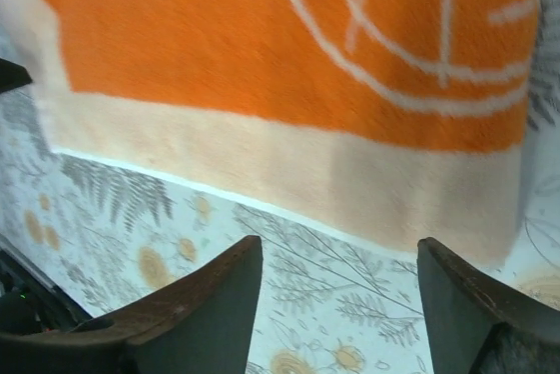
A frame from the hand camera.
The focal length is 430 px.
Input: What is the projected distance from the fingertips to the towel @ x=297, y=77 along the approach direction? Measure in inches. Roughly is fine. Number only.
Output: 3
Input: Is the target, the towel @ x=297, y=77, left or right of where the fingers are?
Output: left
